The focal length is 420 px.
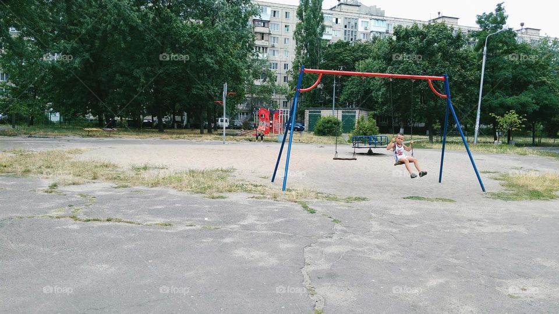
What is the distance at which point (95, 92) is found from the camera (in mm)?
37438

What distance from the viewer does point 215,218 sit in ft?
22.9

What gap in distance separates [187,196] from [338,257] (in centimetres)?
450

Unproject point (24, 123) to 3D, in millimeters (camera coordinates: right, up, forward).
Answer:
(-28988, 3801, 47438)

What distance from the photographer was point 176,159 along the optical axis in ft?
51.9

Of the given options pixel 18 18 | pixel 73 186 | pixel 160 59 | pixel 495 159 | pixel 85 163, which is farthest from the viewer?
pixel 160 59

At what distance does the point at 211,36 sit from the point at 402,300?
104ft

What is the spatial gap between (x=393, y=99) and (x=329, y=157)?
1529 centimetres

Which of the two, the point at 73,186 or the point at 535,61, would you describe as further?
the point at 535,61

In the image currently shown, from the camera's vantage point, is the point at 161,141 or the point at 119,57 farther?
the point at 119,57

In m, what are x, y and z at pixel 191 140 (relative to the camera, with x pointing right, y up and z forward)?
(-5.97, 1.13, 28.45)

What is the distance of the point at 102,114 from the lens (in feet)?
135

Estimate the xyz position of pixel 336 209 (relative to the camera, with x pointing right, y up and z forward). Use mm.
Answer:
(1118, -1016, 8148)

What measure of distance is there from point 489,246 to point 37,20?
96.2 ft

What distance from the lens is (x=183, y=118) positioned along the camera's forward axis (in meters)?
63.3

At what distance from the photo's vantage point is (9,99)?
149 feet

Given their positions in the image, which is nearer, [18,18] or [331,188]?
[331,188]

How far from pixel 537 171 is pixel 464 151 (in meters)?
9.38

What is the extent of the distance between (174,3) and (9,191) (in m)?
29.6

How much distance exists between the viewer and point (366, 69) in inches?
2125

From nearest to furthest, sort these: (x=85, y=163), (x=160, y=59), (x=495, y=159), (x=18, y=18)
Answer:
(x=85, y=163), (x=495, y=159), (x=18, y=18), (x=160, y=59)

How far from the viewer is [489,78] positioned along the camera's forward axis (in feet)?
113

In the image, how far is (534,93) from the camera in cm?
3344
